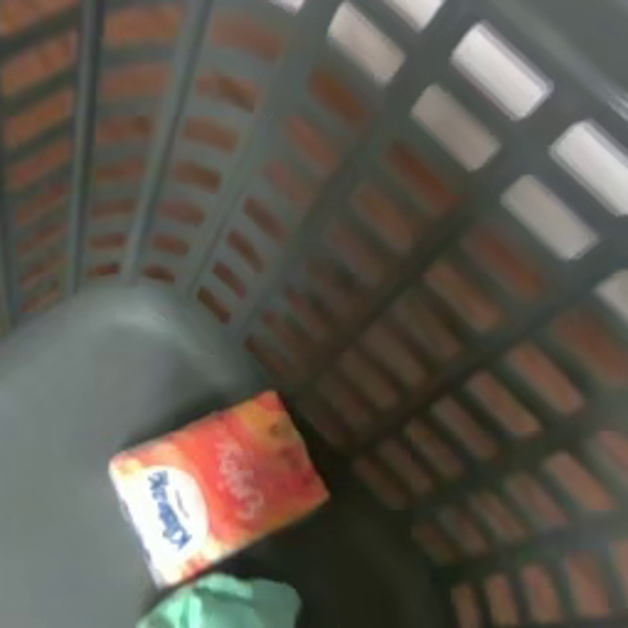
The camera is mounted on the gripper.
Looking at the gripper camera image, is the orange packet at pixel (220, 486) wider than 3.8 centimetres?
Yep
Compared with the orange packet at pixel (220, 486), is the grey basket at pixel (501, 171) down or up in the picture?
up
Horizontal centring check: should the grey basket at pixel (501, 171) move left or right, with the camera held still?
left
Horizontally in the photo, is the path from the orange packet at pixel (220, 486) to the grey basket at pixel (501, 171) to the right or to the left?
right
To get to the orange packet at pixel (220, 486), which way along the depth axis does the grey basket at pixel (501, 171) move, closer to the camera or farther from it?
farther
